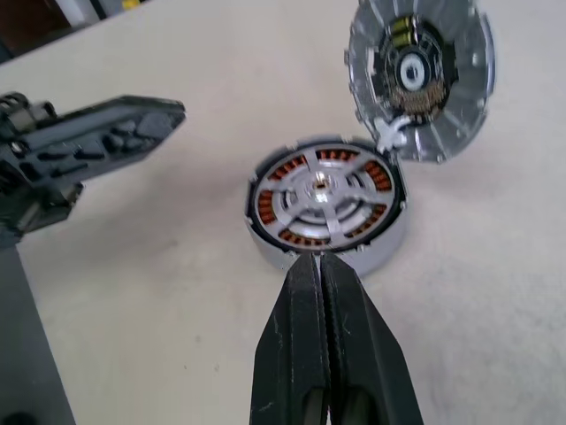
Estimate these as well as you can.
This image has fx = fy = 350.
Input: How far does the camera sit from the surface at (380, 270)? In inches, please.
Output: 7.0 in
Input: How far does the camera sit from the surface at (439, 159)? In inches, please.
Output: 6.7 in
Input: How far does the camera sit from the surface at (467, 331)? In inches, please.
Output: 5.9 in
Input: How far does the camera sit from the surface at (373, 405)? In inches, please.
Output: 2.2 in
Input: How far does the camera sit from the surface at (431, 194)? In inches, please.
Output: 7.9 in
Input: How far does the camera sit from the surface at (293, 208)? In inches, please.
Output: 7.7 in
